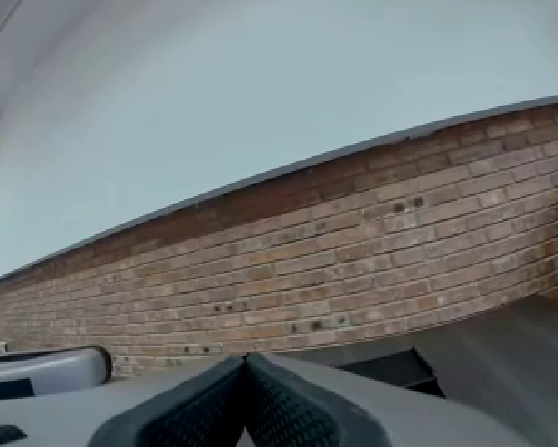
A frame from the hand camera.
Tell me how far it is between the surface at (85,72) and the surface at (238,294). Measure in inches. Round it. 61
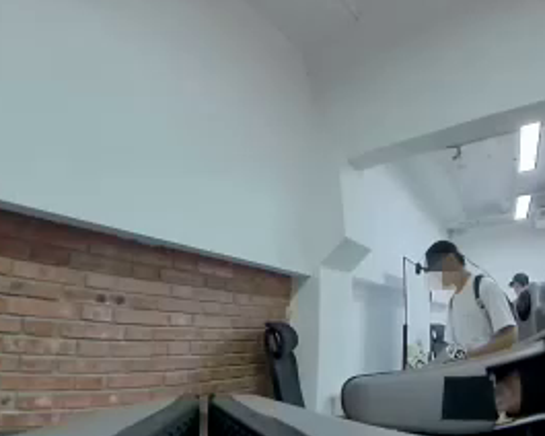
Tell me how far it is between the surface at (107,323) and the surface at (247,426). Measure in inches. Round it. 40
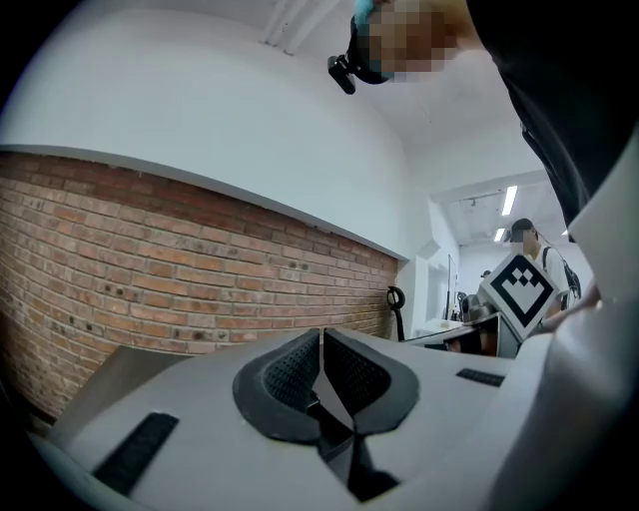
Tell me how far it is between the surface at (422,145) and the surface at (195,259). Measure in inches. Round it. 95
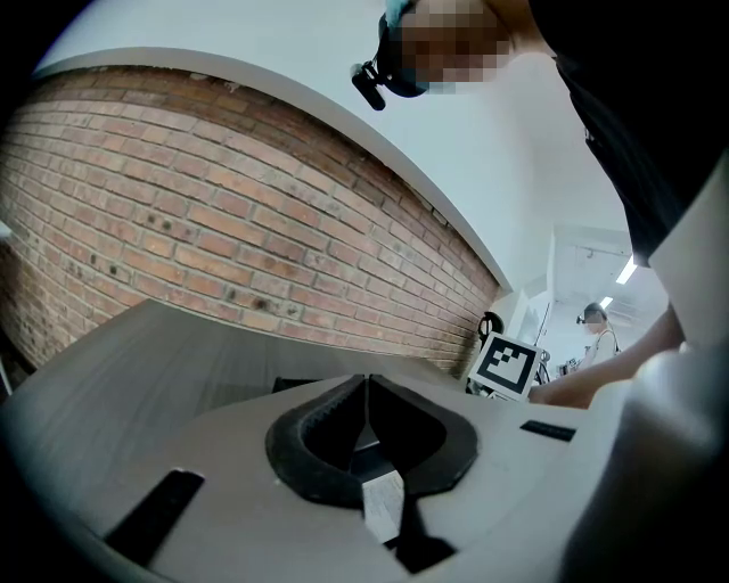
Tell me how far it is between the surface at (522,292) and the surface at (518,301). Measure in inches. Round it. 3
